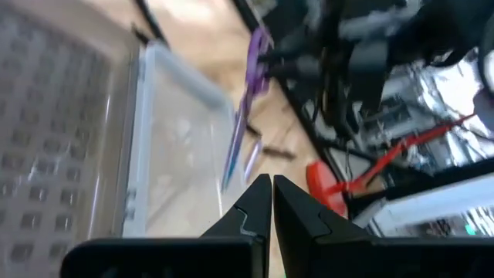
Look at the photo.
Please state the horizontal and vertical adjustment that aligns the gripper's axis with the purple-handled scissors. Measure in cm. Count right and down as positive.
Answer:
(-0.2, -2.2)
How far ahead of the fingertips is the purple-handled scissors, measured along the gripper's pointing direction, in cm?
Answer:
19.7
